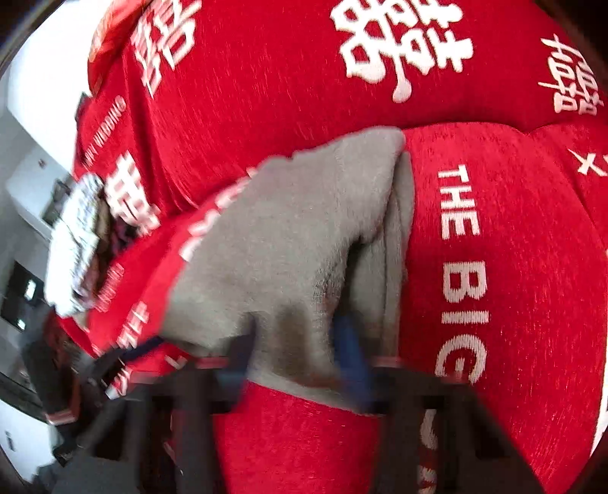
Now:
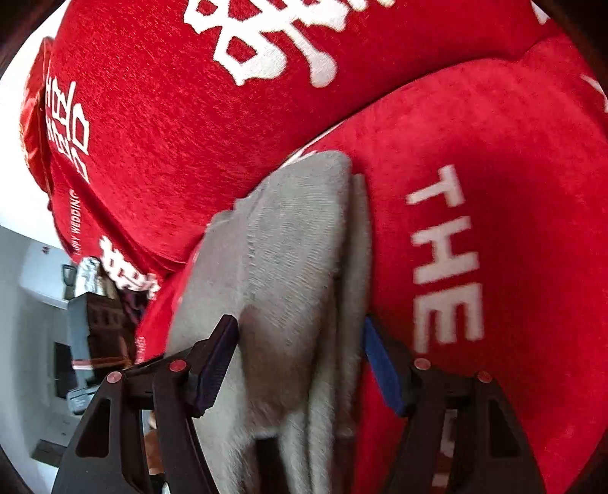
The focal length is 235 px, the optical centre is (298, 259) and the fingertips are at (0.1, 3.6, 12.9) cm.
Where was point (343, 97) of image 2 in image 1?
[406, 114]
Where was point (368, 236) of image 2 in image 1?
[409, 190]
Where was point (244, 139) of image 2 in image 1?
[327, 111]
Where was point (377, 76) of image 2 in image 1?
[432, 110]
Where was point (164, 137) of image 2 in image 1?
[265, 81]
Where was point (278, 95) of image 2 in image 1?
[368, 93]
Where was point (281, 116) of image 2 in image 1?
[362, 107]
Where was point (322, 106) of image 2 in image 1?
[390, 114]
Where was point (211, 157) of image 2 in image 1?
[295, 112]
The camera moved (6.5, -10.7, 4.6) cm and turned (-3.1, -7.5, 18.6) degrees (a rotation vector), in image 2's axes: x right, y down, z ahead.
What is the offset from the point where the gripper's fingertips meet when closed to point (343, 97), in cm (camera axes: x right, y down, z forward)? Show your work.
Match in image 1: (406, 114)
Lens distortion: too large to triangulate
Depth by eye ≈ 18.3 cm
Right of the camera ≈ 4.4 cm
Down from the camera ≈ -15.6 cm
From the fingertips = (right, down, depth) − fingertips = (4.4, -15.6, 18.3) − (0.1, 3.6, 12.9) = (4.3, -19.2, 5.4) cm
Between the fingers? no
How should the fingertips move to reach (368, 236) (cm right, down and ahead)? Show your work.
Match in image 1: (409, 190)
Lens distortion: too large to triangulate
Depth by eye ≈ 13.3 cm
Right of the camera = (x − centre x) × depth / focal length = (368 − 298) × 13.3 / 235 = 4.0 cm
Down from the camera = (y − centre y) × depth / focal length = (236 − 259) × 13.3 / 235 = -1.3 cm
From the fingertips = (right, down, depth) − fingertips = (4.0, -1.3, 13.3) − (0.1, 3.6, 12.9) = (3.9, -4.9, 0.4) cm
Between the fingers? no
